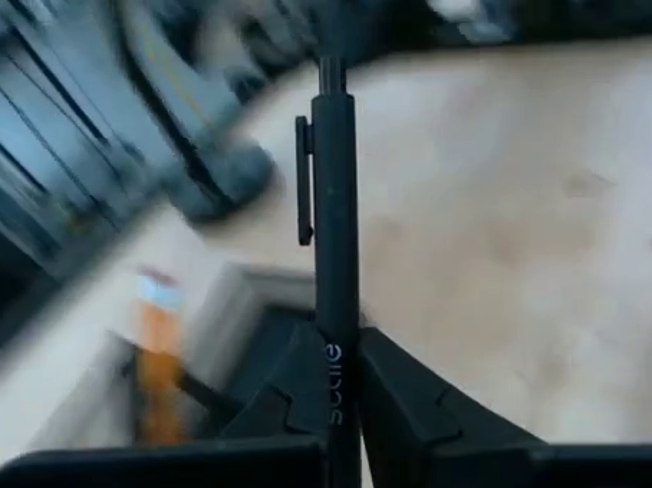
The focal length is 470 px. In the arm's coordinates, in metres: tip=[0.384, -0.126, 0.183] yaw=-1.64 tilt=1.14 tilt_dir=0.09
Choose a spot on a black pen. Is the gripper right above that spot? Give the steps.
Black pen: pixel (332, 216)
Going straight down, the gripper lands at: (342, 343)
Offset right in the image ≈ 0.006 m, after correcting for the viewing angle (in raw pixels, the point is left of the landing spot)
Offset up in the image ≈ 0.012 m
Image right, in the arm's axes = (cos(yaw), sin(yaw)) = (cos(-1.64), sin(-1.64)) = (-0.069, -0.998)
Image up, in the arm's axes = (-sin(yaw), cos(yaw)) = (0.998, -0.069)
Move = offset right · image right + offset up · image up = 0.006 · (-0.069, -0.998) + 0.012 · (0.998, -0.069) = (0.012, -0.007) m
Goal = tip + move = (0.384, -0.126) + (0.012, -0.007) = (0.396, -0.133) m
Distance to move = √(0.012² + (-0.007)²) = 0.014 m
Lined up (within 0.02 m)? 0.014 < 0.02, so yes
